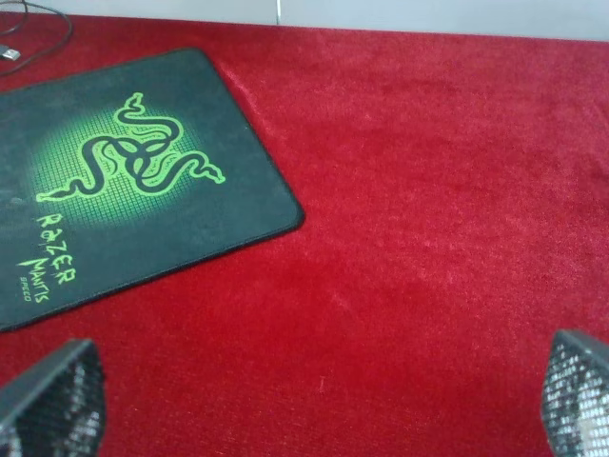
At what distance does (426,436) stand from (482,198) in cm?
21.2

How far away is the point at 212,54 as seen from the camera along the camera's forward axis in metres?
0.619

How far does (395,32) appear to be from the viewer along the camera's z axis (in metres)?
0.645

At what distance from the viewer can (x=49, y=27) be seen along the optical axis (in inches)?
25.77

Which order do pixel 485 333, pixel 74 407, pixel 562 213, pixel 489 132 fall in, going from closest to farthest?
pixel 74 407, pixel 485 333, pixel 562 213, pixel 489 132

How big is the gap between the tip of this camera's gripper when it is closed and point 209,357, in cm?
29.2

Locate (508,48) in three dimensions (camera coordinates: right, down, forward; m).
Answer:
(0.215, -0.193, 0.624)

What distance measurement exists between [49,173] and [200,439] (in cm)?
27.5

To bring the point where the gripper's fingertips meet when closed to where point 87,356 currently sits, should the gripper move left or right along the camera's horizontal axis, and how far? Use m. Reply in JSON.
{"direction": "left", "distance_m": 0.047}

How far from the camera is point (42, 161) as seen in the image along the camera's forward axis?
51.4cm

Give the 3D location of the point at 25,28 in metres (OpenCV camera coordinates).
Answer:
(-0.315, -0.225, 0.654)

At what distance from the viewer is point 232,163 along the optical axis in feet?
1.683

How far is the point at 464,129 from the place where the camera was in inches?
21.40

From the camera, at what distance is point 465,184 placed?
50.0 cm

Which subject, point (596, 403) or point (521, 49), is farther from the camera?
point (521, 49)

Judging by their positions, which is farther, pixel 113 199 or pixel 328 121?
pixel 328 121

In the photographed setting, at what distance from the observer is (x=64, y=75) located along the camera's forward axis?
59.8 cm

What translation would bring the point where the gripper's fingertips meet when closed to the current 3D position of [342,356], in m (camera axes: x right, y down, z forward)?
(0.022, 0.058, 0.278)

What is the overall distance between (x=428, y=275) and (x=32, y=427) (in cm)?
37.1

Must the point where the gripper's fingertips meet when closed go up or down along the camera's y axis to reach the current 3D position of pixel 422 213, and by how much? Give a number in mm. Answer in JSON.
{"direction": "up", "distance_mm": 43}

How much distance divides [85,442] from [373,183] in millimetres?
406

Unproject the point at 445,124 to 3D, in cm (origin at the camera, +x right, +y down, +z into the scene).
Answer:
(13.1, -9.9, 54.8)

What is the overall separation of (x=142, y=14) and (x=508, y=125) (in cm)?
41.9

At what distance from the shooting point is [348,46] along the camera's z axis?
0.628 m

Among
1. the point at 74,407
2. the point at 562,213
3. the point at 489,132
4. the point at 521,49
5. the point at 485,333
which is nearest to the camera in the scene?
the point at 74,407

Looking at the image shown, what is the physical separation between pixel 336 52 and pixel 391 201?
215 millimetres
